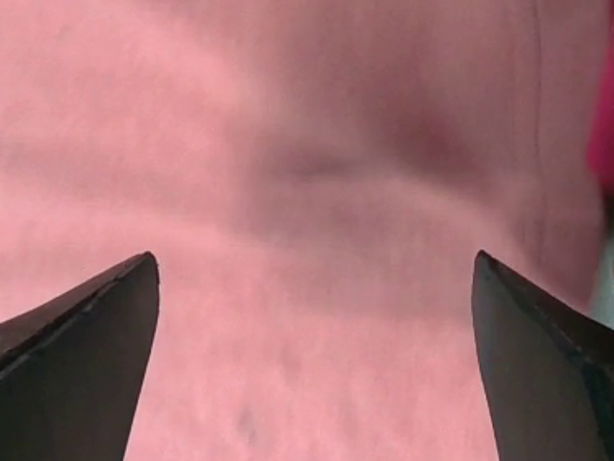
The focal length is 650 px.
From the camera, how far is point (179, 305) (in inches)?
8.01

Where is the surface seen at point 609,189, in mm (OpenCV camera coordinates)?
(71, -10, 148)

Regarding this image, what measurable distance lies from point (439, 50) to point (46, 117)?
0.108 m

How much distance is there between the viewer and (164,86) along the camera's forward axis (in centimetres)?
16.4

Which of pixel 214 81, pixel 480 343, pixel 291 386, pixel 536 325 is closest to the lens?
pixel 536 325

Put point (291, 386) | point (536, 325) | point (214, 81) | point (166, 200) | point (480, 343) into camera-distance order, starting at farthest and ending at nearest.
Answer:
point (291, 386)
point (166, 200)
point (214, 81)
point (480, 343)
point (536, 325)

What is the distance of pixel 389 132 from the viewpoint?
155 millimetres

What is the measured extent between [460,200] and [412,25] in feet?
0.150

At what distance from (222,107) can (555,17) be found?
82 millimetres

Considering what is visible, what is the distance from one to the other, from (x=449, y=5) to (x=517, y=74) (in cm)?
2.2

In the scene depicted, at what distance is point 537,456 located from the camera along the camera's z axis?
9.8 centimetres

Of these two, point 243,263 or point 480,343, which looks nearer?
point 480,343

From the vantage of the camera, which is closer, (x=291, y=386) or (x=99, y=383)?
(x=99, y=383)

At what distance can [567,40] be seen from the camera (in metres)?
0.133

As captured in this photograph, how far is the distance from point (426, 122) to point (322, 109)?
0.025m

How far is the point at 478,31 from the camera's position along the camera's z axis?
138 millimetres

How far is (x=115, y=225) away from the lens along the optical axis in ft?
0.633

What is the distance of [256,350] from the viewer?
206 mm

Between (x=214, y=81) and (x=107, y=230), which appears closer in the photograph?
(x=214, y=81)

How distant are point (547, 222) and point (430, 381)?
0.064 meters

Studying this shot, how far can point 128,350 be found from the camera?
0.428 feet

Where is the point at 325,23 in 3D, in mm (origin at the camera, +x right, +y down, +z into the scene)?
(4, -47, 145)

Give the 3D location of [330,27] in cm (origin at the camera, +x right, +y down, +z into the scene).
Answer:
(0.5, -4.7, 14.5)
